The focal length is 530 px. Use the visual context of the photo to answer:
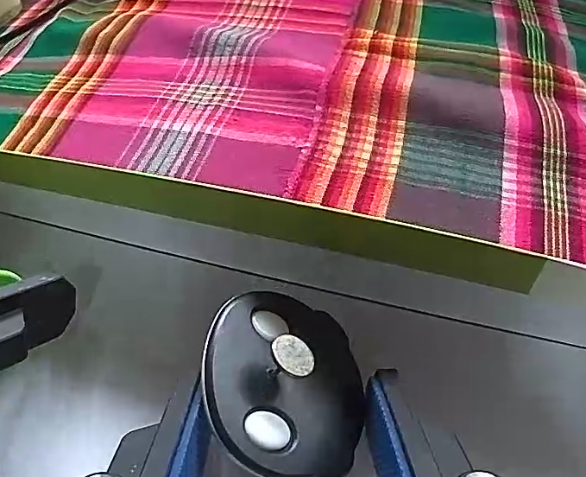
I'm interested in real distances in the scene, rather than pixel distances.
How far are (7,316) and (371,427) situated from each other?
90mm

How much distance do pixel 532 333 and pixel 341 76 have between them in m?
0.123

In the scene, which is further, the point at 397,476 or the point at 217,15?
the point at 217,15

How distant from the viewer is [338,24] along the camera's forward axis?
229 mm

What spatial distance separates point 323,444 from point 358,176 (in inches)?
3.65

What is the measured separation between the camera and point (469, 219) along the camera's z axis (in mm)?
160

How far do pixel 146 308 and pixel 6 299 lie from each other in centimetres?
4.3

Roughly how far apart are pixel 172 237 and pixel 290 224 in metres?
0.039

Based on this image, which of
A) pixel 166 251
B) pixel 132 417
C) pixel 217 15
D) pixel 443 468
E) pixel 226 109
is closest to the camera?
pixel 443 468

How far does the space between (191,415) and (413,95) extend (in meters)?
0.146

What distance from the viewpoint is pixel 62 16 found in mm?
258

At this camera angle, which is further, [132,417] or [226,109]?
[226,109]

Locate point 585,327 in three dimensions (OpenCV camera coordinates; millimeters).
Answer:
(76, 22, 121)

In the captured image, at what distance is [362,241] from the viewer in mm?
124

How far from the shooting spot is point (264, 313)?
0.122m

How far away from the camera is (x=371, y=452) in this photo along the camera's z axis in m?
0.110

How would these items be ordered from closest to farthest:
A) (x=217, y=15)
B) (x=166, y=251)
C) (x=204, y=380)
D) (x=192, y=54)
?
(x=204, y=380) < (x=166, y=251) < (x=192, y=54) < (x=217, y=15)

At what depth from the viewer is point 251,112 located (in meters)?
0.195

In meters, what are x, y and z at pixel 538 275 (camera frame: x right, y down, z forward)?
(0.056, 0.008, 0.113)

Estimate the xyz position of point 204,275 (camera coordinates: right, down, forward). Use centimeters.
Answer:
(-2.5, 1.1, 15.2)

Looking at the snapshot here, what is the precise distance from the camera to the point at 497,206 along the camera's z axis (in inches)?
6.43

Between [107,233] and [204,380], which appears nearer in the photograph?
[204,380]

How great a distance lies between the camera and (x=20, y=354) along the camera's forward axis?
11.3 centimetres
